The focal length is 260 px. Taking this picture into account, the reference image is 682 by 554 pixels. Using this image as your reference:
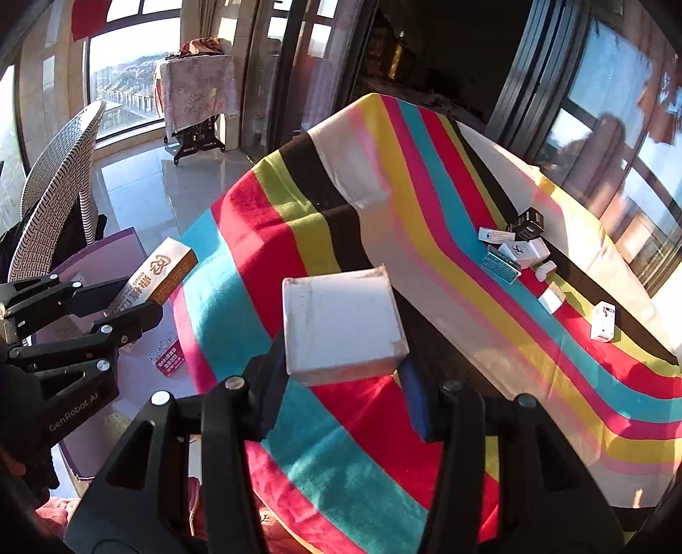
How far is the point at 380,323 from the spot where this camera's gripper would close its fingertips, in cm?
3.4

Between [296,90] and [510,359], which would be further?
[296,90]

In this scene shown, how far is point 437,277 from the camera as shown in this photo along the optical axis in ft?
1.073

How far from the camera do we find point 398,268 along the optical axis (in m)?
0.317

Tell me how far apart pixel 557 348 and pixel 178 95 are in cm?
177.4

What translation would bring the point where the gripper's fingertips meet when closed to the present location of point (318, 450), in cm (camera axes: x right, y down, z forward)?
(-2.1, 10.1, 3.4)

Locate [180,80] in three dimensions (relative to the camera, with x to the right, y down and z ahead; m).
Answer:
(-0.877, -1.011, 0.922)

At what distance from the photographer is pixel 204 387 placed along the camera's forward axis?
176 mm

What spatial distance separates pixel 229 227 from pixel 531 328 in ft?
1.385

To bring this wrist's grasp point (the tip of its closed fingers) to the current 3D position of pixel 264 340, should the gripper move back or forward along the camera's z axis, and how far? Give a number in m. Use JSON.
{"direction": "forward", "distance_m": 0.089}

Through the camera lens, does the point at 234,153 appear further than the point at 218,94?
Yes

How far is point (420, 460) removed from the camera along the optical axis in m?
0.170

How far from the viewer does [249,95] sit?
1.277m

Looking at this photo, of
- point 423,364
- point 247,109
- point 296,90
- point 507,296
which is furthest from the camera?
point 247,109

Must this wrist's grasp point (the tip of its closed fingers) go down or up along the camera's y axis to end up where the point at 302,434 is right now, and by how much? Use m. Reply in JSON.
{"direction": "down", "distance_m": 0.091}

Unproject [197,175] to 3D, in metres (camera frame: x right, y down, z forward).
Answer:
(-0.891, -0.566, 1.341)

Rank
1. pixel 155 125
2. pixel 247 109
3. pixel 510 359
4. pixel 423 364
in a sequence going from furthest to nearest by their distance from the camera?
pixel 155 125
pixel 247 109
pixel 510 359
pixel 423 364

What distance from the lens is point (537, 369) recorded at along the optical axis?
0.259m

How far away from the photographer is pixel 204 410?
2.45 inches

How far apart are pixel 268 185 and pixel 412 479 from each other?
32.9 centimetres

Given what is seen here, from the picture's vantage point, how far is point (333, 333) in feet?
0.331

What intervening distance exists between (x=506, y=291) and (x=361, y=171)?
0.281 meters

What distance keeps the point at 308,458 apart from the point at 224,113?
5.621 feet

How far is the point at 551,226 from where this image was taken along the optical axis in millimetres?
398

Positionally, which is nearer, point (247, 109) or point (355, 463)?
point (355, 463)

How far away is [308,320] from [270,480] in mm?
144

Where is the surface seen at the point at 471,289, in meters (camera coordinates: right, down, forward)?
(0.174, 0.028, 0.329)
